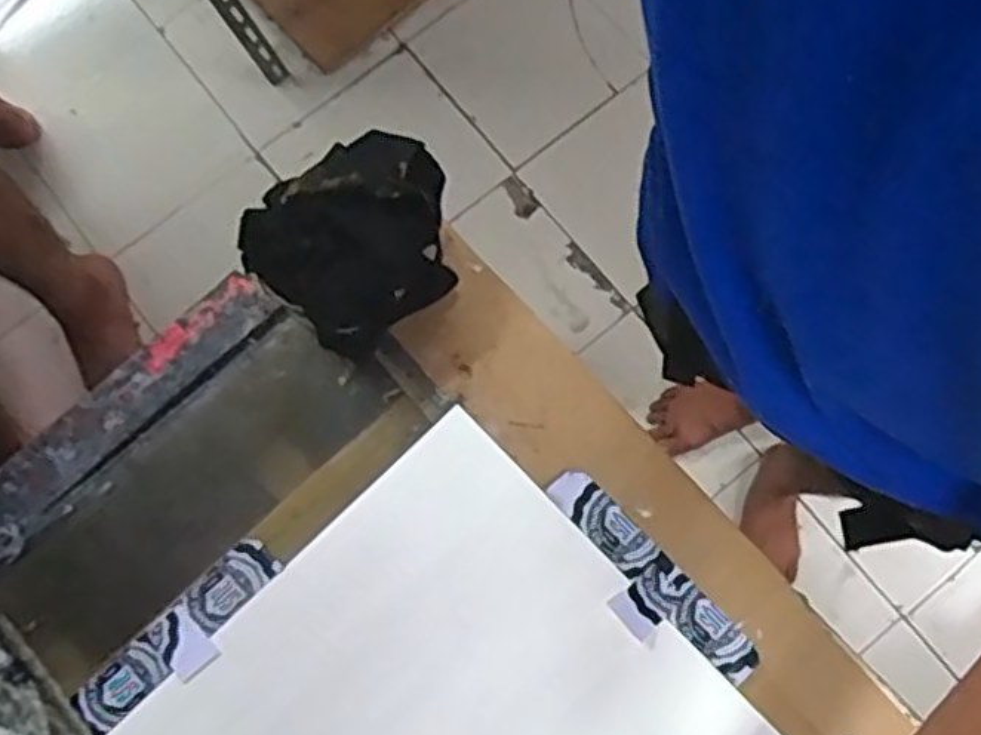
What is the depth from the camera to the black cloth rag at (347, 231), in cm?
55.6
